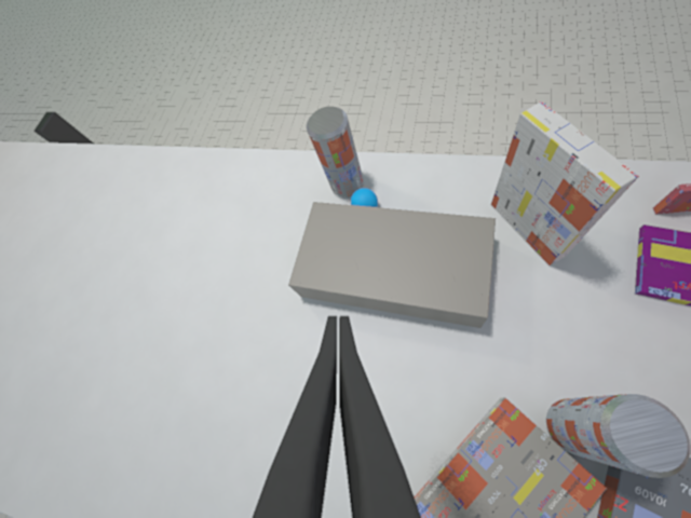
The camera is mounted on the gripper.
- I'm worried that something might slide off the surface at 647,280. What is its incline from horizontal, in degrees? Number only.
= 1
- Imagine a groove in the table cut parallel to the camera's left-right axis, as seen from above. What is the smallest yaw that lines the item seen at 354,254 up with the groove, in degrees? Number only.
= 13
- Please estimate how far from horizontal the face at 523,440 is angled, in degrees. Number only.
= 0
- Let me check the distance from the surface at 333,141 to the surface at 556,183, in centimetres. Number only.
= 25
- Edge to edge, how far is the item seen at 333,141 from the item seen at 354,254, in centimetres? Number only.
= 4
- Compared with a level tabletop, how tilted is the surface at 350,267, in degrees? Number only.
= 0
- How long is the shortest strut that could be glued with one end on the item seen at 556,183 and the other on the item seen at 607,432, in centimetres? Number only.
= 15
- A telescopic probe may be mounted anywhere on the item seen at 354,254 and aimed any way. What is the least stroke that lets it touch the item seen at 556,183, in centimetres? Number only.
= 3
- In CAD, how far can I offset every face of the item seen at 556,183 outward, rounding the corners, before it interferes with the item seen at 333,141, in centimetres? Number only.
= 19
